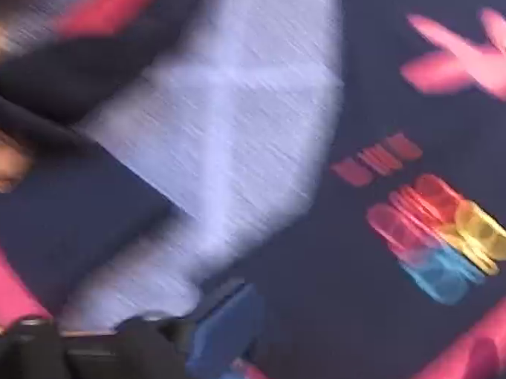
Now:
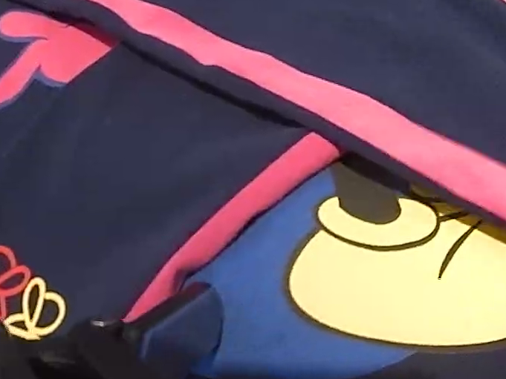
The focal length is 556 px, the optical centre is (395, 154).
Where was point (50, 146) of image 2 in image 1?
[483, 129]
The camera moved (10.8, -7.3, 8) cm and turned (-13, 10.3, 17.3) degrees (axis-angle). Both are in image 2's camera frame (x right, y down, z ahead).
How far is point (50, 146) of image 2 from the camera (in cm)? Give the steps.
Same point in image 1: (483, 129)
Lens distortion: too large to triangulate
Depth: about 17.6 cm
